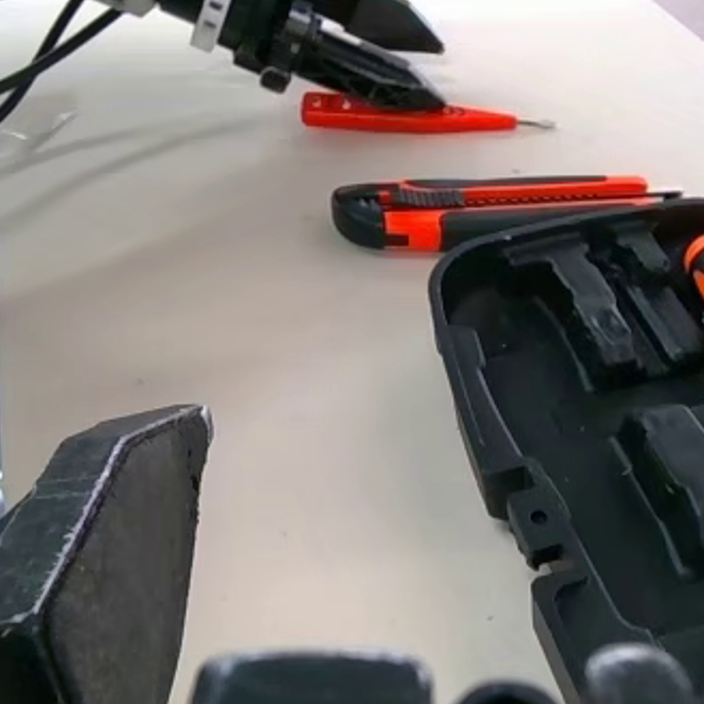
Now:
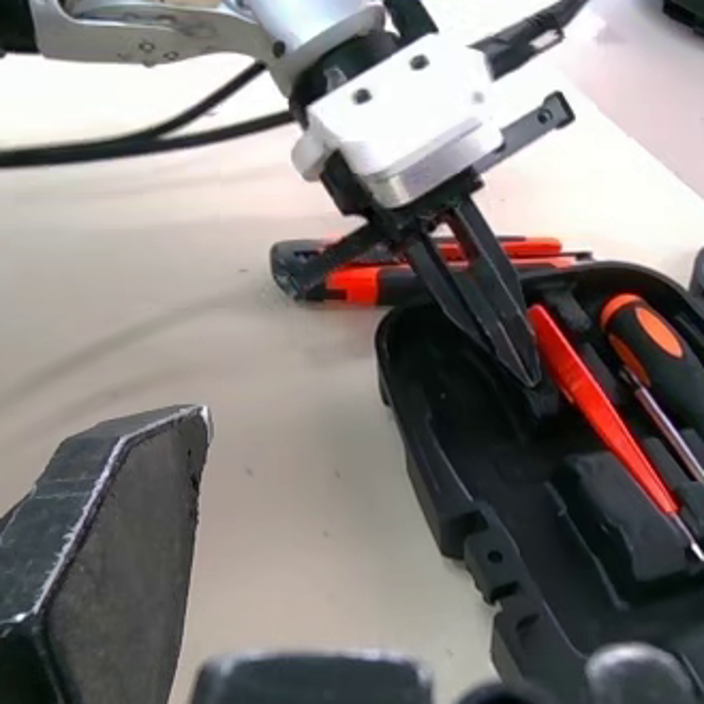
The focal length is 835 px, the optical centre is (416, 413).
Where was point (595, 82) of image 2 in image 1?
[701, 10]
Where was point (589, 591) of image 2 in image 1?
[649, 558]
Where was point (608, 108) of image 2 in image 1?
out of view
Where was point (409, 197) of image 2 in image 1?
moved
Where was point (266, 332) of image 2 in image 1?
[325, 280]
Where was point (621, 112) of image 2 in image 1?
out of view
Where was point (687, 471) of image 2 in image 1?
out of view
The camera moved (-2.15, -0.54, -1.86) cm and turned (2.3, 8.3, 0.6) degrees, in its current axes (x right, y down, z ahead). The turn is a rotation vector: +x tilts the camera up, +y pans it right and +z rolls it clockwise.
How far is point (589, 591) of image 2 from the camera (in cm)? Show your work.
In image 1: (649, 558)
Lens distortion: small
Without the rotation = (649, 558) rotated by (-2.3, -8.3, -0.6) degrees = (526, 586)
Disparity in x = 526 - 589 = -63 px
Pixels from centre = 526 - 416 = 110 px
Depth = (focal length * move right - pixels from centre * move ahead) / disparity = (835 * (-2.15) - 110 * (-1.86)) / (-63) = (-1795.25 - (-204.6)) / (-63) = -1590.65 / (-63) = 25.2 cm
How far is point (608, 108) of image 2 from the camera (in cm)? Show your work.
In image 1: out of view, so can't triangulate
Estimated depth ~ 49.7 cm
